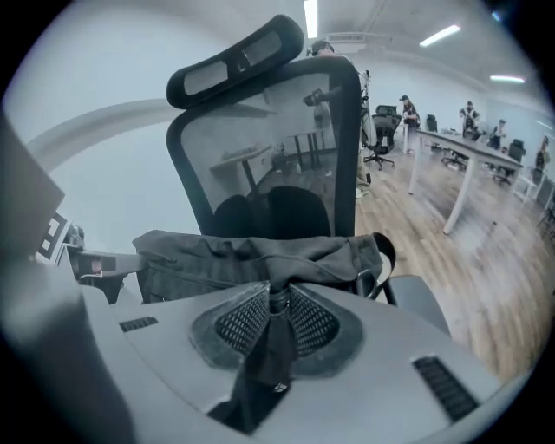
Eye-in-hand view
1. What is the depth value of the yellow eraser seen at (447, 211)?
no yellow eraser in this image
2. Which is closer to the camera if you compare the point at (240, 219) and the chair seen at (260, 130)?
the chair seen at (260, 130)
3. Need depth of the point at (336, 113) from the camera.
19.9 cm
